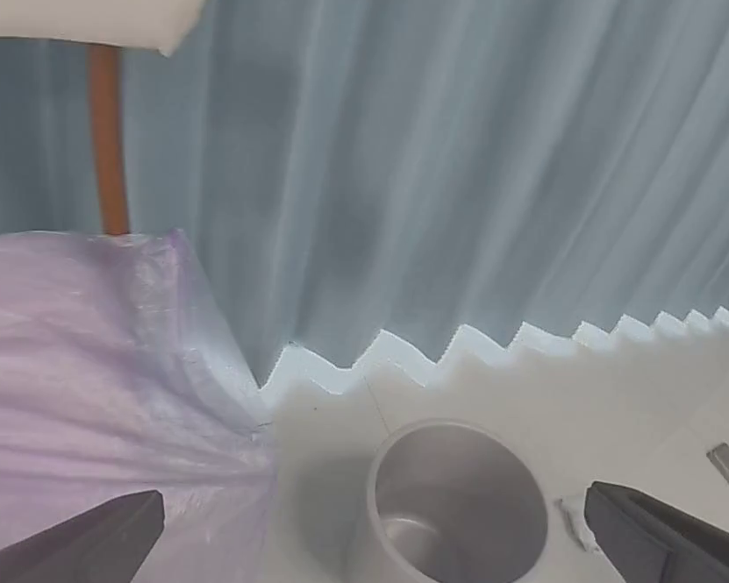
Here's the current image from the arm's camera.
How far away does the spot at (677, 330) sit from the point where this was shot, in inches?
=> About 53.2 in.
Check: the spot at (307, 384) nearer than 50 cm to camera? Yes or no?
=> no
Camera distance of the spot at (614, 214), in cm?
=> Its depth is about 91.9 cm.
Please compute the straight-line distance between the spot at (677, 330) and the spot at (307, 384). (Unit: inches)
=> Roughly 49.7 in.
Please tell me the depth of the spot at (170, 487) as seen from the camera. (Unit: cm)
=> That's 23.1 cm.
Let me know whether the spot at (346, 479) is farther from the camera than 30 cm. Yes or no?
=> yes
